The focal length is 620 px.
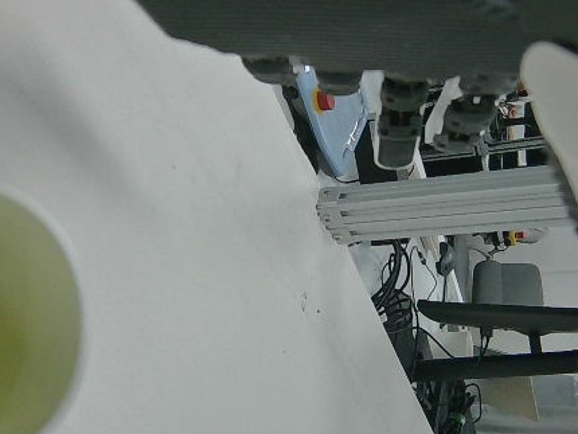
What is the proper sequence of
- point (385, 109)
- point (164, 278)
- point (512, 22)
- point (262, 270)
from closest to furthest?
point (512, 22) → point (385, 109) → point (164, 278) → point (262, 270)

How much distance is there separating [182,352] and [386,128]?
26.2 centimetres

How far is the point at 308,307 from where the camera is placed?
24.80 inches

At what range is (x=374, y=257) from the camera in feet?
2.881

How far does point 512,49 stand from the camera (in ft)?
0.297

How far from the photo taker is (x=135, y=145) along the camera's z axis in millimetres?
410

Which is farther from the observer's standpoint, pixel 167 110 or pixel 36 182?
pixel 167 110

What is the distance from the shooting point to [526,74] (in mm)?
88

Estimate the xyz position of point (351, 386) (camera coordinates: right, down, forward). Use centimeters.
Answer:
(7.2, 19.5, 70.8)

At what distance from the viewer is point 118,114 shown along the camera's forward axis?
1.310 feet

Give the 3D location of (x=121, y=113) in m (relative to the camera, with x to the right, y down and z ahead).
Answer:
(-0.105, -0.065, 0.402)

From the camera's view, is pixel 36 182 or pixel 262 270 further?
pixel 262 270

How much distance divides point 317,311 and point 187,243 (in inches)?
9.33

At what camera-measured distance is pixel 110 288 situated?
0.379m

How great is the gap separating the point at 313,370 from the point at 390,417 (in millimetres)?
266

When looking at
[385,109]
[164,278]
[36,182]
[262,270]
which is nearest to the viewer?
[385,109]

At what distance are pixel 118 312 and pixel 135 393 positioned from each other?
5.1 centimetres

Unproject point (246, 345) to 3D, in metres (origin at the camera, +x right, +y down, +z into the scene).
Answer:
(-0.034, 0.106, 0.513)

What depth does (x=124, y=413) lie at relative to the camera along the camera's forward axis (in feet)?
1.242

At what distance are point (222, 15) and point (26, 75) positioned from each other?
0.279 metres

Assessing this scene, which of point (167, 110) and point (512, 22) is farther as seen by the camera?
point (167, 110)

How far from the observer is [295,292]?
1.988 ft

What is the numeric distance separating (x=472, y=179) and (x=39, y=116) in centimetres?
42.0
